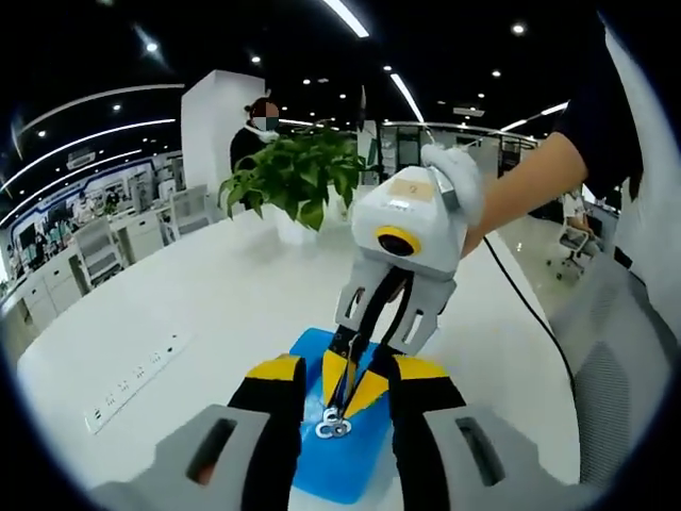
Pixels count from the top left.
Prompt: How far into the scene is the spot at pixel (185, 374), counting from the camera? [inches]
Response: 8.7 inches

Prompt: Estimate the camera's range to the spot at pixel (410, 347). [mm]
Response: 144 millimetres

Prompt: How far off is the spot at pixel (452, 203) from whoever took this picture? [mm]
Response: 120 millimetres

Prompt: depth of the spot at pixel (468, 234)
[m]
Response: 0.179 metres

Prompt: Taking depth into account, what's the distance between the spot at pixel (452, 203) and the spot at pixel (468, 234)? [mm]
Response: 77 millimetres

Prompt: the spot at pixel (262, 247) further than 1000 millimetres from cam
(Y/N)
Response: N

